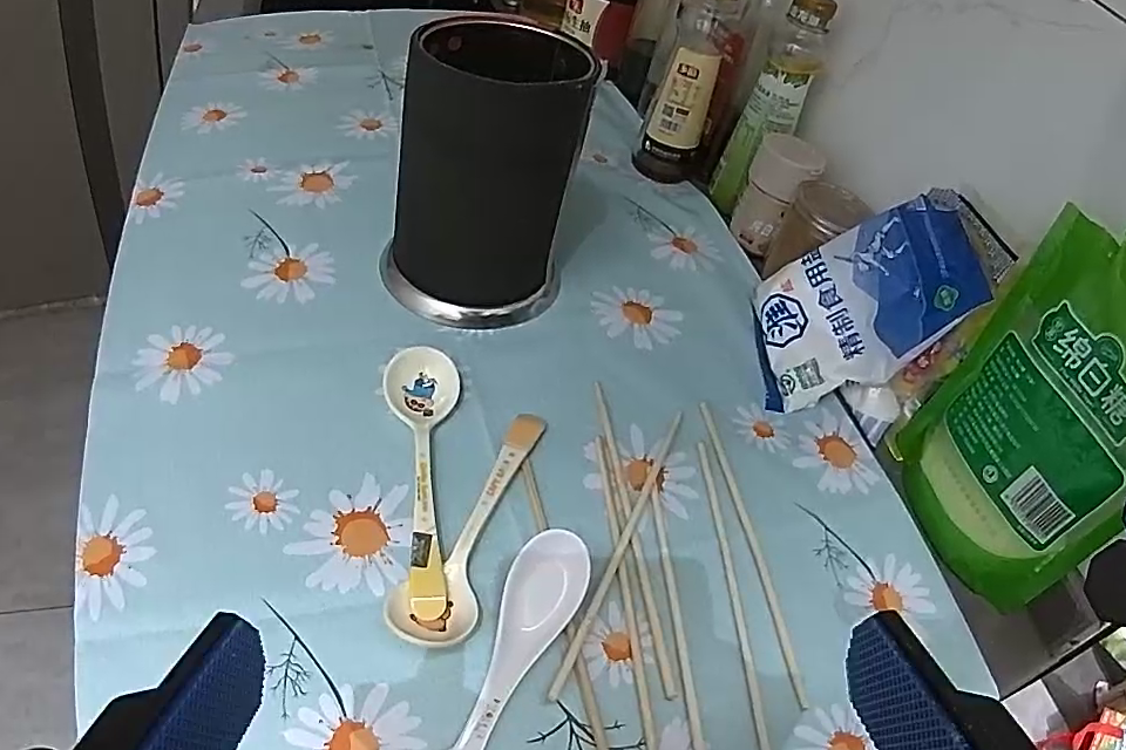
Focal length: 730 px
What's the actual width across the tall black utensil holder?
roughly 9.6 cm
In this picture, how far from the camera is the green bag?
roughly 30.7 cm
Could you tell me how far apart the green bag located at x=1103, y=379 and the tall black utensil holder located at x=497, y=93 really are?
roughly 34.9 cm
